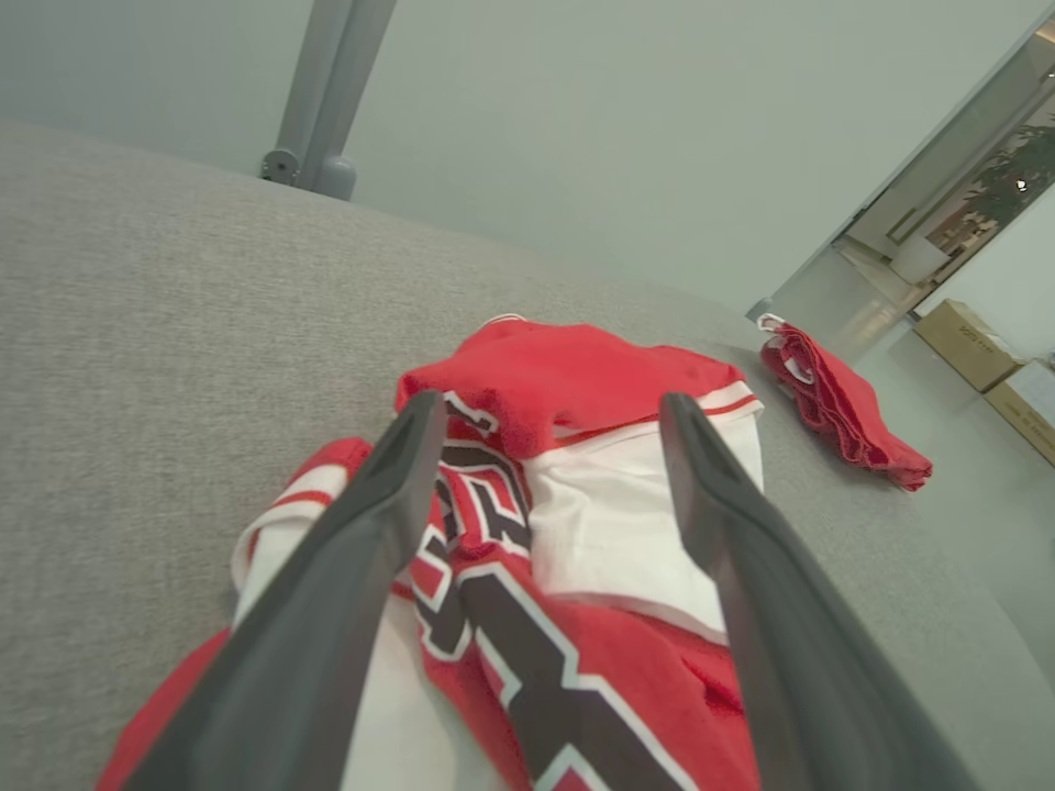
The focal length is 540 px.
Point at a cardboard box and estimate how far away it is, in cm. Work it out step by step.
Position in the image: (954, 331)
Opposite edges: (932, 311), (1004, 378)
Apparent span = √((1004 - 932)² + (378 - 311)²) = 98 px
Real span ≈ 47.6 cm
Depth = focal length × real span / apparent span = 540 × 47.6 / 98 = 262.3 cm
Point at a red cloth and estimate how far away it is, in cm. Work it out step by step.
Position in the image: (836, 402)
Opposite edges: (770, 342), (924, 483)
Apparent span = √((924 - 770)² + (483 - 342)²) = 209 px
Real span ≈ 16.3 cm
Depth = focal length × real span / apparent span = 540 × 16.3 / 209 = 42.1 cm
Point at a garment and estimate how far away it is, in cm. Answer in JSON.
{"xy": [573, 633], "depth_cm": 11.4}
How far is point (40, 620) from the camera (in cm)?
11.3
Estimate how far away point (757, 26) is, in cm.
63.3
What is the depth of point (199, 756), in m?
0.051
